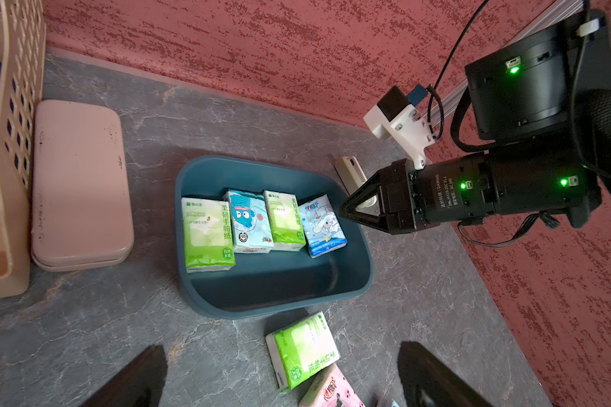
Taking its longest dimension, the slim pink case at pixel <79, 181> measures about 16 cm.
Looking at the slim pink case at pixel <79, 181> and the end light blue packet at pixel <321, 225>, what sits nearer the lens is the slim pink case.
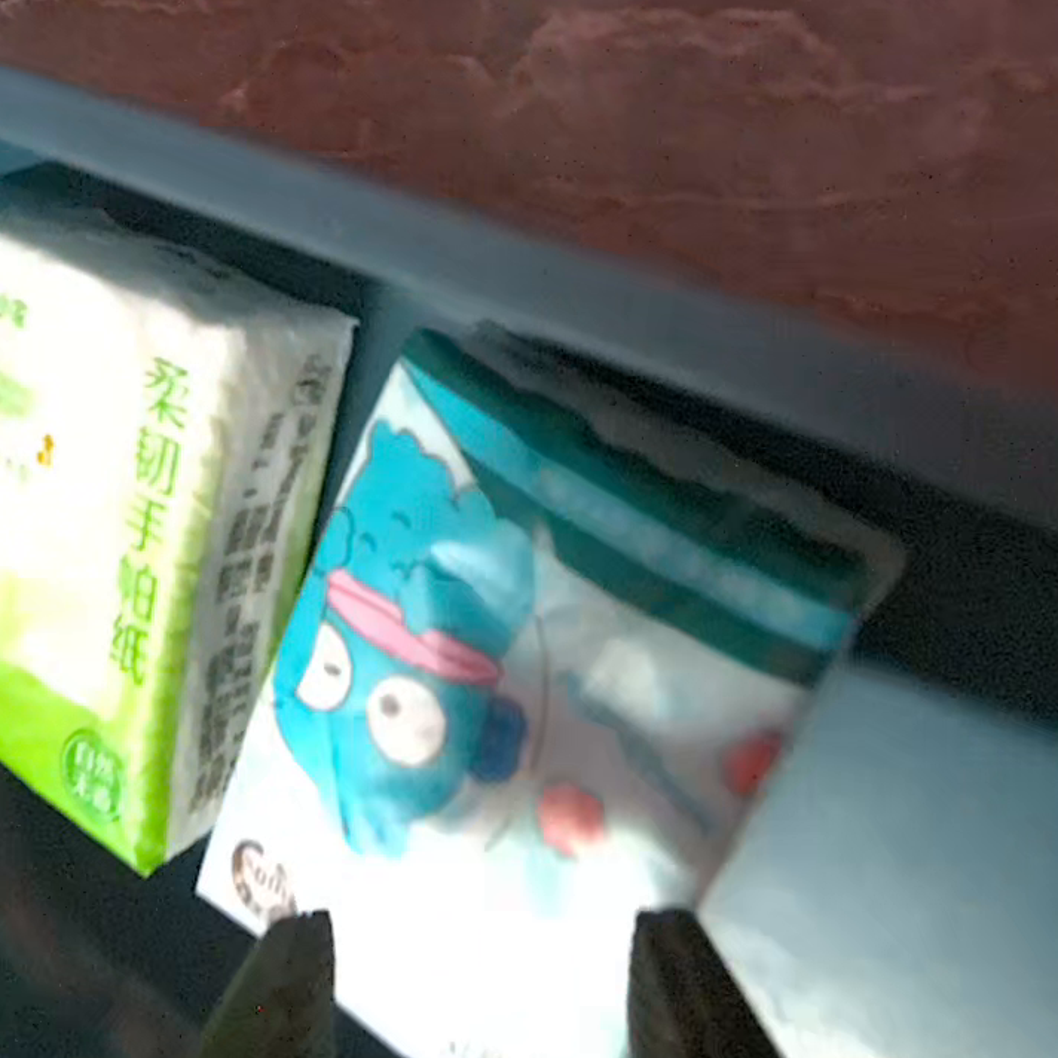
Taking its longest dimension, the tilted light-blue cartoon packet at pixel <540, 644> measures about 7 cm.
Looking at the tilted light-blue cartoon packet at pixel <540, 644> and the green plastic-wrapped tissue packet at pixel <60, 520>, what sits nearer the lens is the tilted light-blue cartoon packet.
